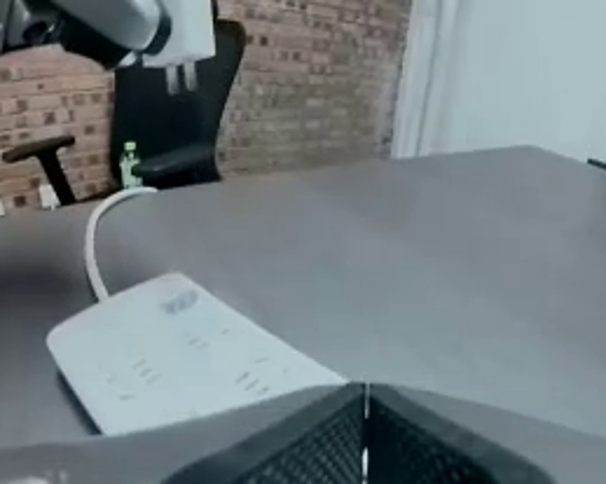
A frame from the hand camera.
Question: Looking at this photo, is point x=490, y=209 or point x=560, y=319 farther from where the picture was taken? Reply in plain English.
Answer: Out of point x=490, y=209 and point x=560, y=319, the one further from the camera is point x=490, y=209.

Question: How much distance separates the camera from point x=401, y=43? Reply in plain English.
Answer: The range from the camera to point x=401, y=43 is 184.2 centimeters.

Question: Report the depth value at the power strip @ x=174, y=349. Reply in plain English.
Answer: Looking through the camera, the power strip @ x=174, y=349 is about 15.7 centimeters away.

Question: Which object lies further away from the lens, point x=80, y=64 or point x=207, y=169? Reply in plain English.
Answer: Between point x=80, y=64 and point x=207, y=169, the greater distance from the camera belongs to point x=80, y=64.

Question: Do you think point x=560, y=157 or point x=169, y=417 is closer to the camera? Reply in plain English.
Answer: Of point x=169, y=417 and point x=560, y=157, the one nearer the lens is point x=169, y=417.

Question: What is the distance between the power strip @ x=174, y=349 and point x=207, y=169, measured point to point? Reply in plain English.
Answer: The actual distance between the power strip @ x=174, y=349 and point x=207, y=169 is close to 91.5 centimeters.

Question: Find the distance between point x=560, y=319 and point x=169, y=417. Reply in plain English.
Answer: The Euclidean distance from point x=560, y=319 to point x=169, y=417 measures 25.3 centimeters.

